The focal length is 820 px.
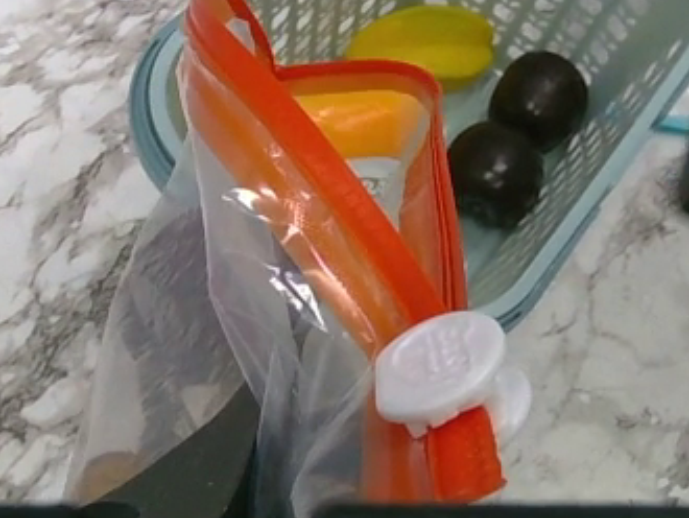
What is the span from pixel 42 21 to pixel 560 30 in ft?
1.120

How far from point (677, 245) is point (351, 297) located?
1.651 feet

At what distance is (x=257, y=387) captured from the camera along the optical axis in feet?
0.366

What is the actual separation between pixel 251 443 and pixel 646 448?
45.9 centimetres

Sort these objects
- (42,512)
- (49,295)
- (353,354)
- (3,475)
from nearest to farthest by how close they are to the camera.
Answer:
(42,512), (353,354), (3,475), (49,295)

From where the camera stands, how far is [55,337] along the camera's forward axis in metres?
0.477

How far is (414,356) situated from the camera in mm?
89

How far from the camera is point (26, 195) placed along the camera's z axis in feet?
1.654

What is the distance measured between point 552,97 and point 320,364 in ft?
1.437

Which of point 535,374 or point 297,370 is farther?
point 535,374

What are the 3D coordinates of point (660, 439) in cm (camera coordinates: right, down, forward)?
(19.5, 11.1, 50.3)

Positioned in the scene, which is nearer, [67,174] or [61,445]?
[61,445]

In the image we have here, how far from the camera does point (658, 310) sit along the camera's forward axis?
0.533m

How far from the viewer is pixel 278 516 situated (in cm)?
7.8

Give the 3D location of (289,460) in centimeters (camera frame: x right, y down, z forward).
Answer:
(-0.6, 2.2, 9.1)

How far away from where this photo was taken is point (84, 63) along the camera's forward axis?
0.541m

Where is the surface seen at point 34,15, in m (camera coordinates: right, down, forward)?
(-0.209, -0.164, 0.548)

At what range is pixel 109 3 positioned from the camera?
1.834 ft

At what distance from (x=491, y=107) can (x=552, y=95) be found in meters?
0.041

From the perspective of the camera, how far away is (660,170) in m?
0.570

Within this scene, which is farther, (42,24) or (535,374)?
(42,24)

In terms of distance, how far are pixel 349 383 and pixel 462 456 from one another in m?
0.023

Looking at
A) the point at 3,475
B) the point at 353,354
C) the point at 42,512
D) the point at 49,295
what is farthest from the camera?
the point at 49,295
